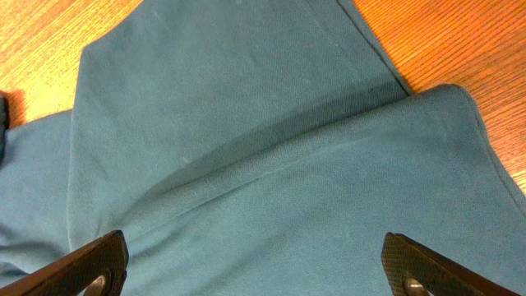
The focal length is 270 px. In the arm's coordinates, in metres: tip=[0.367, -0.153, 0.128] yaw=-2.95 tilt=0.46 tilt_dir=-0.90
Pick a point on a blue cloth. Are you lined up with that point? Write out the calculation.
Blue cloth: at (249, 146)
Spot straight below the gripper: (297, 184)
Gap right in the picture ≈ -0.043 m
Gap up in the picture ≈ 0.032 m
Picture right, in the arm's axes = (cos(yaw), sin(yaw)) = (cos(-2.95), sin(-2.95)) = (-0.982, -0.190)
Picture up, in the arm's axes = (-sin(yaw), cos(yaw)) = (0.190, -0.982)
Move = gap right * picture right + gap up * picture up = -0.043 * (-0.982, -0.190) + 0.032 * (0.190, -0.982) = (0.048, -0.023) m
New position = tip + move = (0.367, -0.153) + (0.048, -0.023) = (0.415, -0.176) m
Length of the move = sqrt(0.048^2 + (-0.023)^2) = 0.053 m
Lined up (within 0.02 m)? 0.053 >= 0.02, so no
